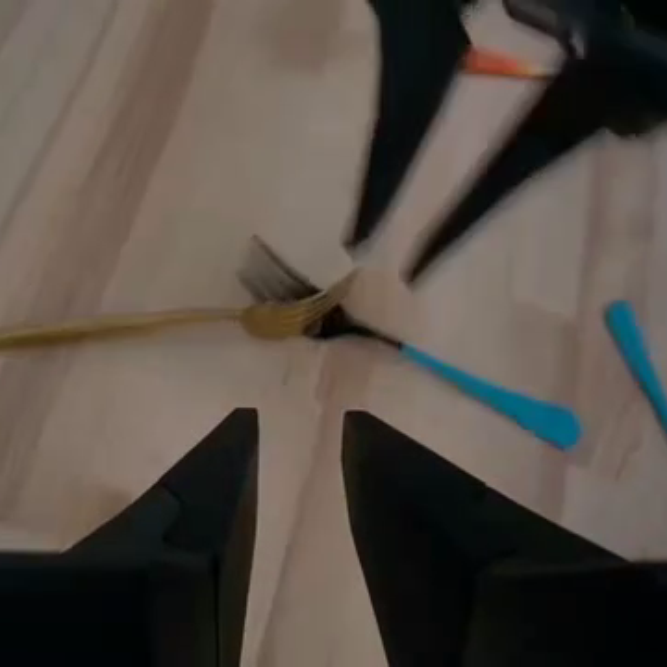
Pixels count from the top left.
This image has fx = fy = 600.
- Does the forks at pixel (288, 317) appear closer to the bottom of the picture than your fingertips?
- Nope
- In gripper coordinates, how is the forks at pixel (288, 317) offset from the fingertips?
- Right 0.5 centimeters; down 3.3 centimeters; forward 17.6 centimeters
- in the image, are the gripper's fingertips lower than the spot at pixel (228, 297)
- Yep
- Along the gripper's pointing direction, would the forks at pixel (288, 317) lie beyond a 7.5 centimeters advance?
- Yep
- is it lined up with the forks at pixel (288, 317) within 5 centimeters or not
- Yep
